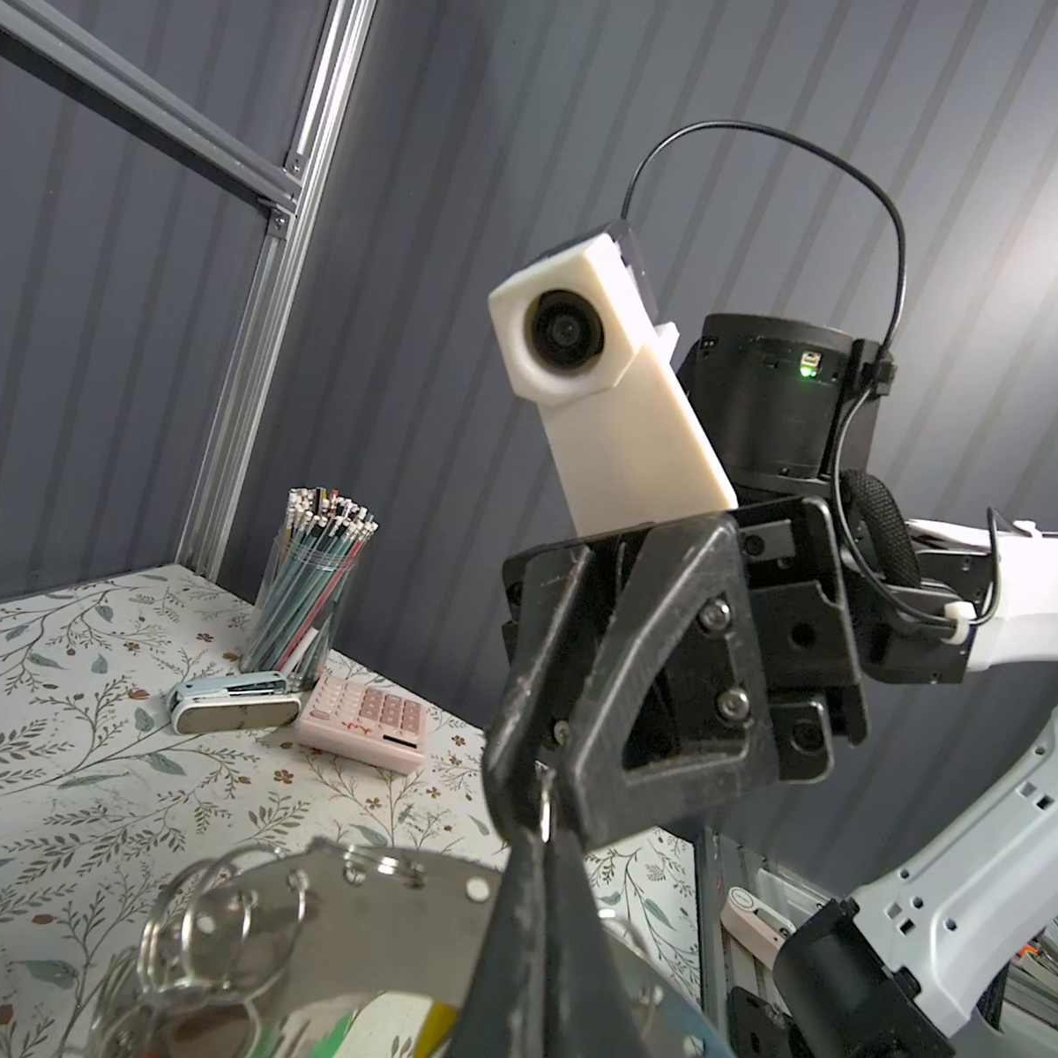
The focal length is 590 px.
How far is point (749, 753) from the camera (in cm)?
14.5
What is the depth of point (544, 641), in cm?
13.6
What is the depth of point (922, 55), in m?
0.566
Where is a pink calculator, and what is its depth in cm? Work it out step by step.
Pixel: (361, 721)
Endpoints: (306, 704), (424, 739)
Size in the image = √((424 - 306)² + (739 - 704)²) = 123 px
Physical size ≈ 11.7 cm
Depth = focal length · physical size / size in the image = 590 · 11.7 / 123 = 56.1 cm
